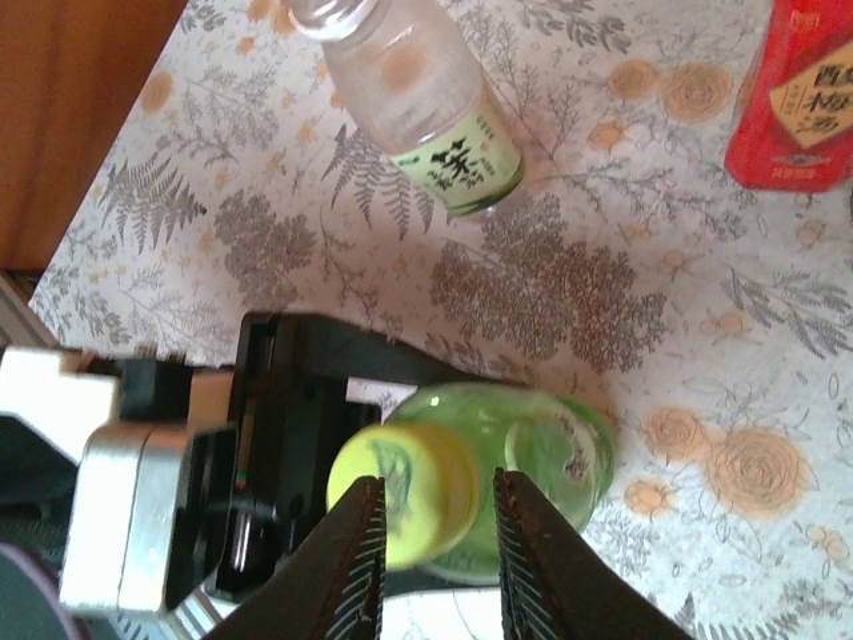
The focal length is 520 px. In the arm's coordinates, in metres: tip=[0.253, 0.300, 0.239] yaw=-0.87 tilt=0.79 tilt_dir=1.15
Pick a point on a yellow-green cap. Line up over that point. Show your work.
Yellow-green cap: at (428, 467)
Where the gripper would land: (464, 492)
Offset right in the picture ≈ -0.006 m
Offset up in the picture ≈ 0.005 m
Picture right, in the arm's axes = (cos(yaw), sin(yaw)) = (cos(-0.87), sin(-0.87)) = (0.645, -0.764)
Picture up, in the arm's axes = (-sin(yaw), cos(yaw)) = (0.764, 0.645)
Move = offset right × picture right + offset up × picture up = -0.006 × (0.645, -0.764) + 0.005 × (0.764, 0.645) = (0.000, 0.008) m
Target = tip + move = (0.253, 0.300) + (0.000, 0.008) = (0.253, 0.308) m
Distance to move = √(0.000² + 0.008²) = 0.008 m
Already lined up (within 0.02 m)? 0.008 < 0.02, so yes
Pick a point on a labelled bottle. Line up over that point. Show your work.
Labelled bottle: at (407, 74)
Where the gripper would land: (464, 492)
Offset right in the picture ≈ -0.043 m
Offset up in the picture ≈ 0.160 m
Picture right, in the arm's axes = (cos(yaw), sin(yaw)) = (cos(-0.87), sin(-0.87)) = (0.645, -0.764)
Picture up, in the arm's axes = (-sin(yaw), cos(yaw)) = (0.764, 0.645)
Move = offset right × picture right + offset up × picture up = -0.043 × (0.645, -0.764) + 0.160 × (0.764, 0.645) = (0.095, 0.136) m
Target = tip + move = (0.253, 0.300) + (0.095, 0.136) = (0.348, 0.436) m
Distance to move = √(0.095² + 0.136²) = 0.166 m
Already lined up (within 0.02 m)? 0.166 ≥ 0.02, so no
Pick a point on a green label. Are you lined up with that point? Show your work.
Green label: at (469, 166)
Where the gripper would land: (464, 492)
Offset right in the picture ≈ -0.041 m
Offset up in the picture ≈ 0.153 m
Picture right, in the arm's axes = (cos(yaw), sin(yaw)) = (cos(-0.87), sin(-0.87)) = (0.645, -0.764)
Picture up, in the arm's axes = (-sin(yaw), cos(yaw)) = (0.764, 0.645)
Move = offset right × picture right + offset up × picture up = -0.041 × (0.645, -0.764) + 0.153 × (0.764, 0.645) = (0.090, 0.130) m
Target = tip + move = (0.253, 0.300) + (0.090, 0.130) = (0.343, 0.430) m
Distance to move = √(0.090² + 0.130²) = 0.158 m
Lined up (within 0.02 m)? 0.158 ≥ 0.02, so no
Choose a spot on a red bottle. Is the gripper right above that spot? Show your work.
Red bottle: at (792, 140)
Where the gripper would land: (464, 492)
Offset right in the picture ≈ 0.105 m
Offset up in the picture ≈ 0.140 m
Picture right, in the arm's axes = (cos(yaw), sin(yaw)) = (cos(-0.87), sin(-0.87)) = (0.645, -0.764)
Picture up, in the arm's axes = (-sin(yaw), cos(yaw)) = (0.764, 0.645)
Move = offset right × picture right + offset up × picture up = 0.105 × (0.645, -0.764) + 0.140 × (0.764, 0.645) = (0.175, 0.010) m
Target = tip + move = (0.253, 0.300) + (0.175, 0.010) = (0.428, 0.310) m
Distance to move = √(0.175² + 0.010²) = 0.175 m
Lined up (within 0.02 m)? 0.175 ≥ 0.02, so no
